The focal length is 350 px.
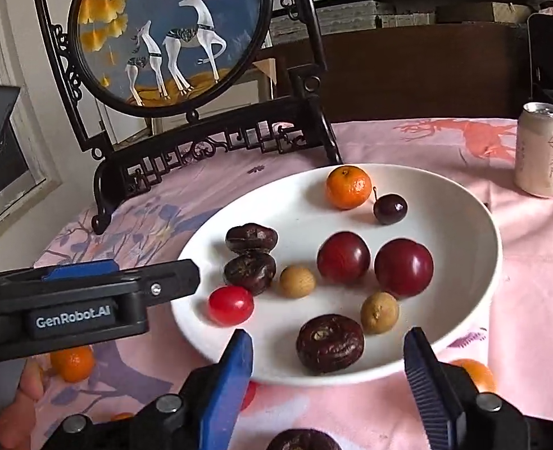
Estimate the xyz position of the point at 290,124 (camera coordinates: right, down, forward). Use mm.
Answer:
(17, -149, 499)

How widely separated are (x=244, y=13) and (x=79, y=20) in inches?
10.13

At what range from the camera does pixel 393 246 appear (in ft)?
0.706

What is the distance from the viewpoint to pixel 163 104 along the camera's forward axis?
1.550 feet

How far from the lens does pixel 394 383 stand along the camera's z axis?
0.179 metres

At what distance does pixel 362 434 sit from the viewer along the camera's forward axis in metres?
0.160

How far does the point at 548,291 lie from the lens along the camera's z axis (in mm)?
187

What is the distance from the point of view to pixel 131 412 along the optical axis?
8.26 inches

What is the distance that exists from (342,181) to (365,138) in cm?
21.8

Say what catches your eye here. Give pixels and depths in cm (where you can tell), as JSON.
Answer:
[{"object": "mandarin", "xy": [348, 187], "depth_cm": 32.3}, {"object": "white plate", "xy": [486, 241], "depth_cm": 21.3}, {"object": "small orange fruit", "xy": [475, 373]}, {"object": "dark cherry", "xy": [390, 209], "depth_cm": 28.8}, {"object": "red tomato", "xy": [230, 305], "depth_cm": 23.1}, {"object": "drink can", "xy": [544, 148], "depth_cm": 25.2}]

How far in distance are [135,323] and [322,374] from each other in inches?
4.48

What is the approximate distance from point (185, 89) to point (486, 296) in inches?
17.97

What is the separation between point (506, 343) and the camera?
0.172 metres

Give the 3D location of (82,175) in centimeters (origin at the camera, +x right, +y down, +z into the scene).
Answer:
(-82.8, -21.8, 129.2)

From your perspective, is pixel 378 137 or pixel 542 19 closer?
pixel 378 137

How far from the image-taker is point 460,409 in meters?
0.065

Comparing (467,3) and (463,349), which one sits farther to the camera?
(467,3)

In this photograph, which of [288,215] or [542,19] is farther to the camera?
[542,19]
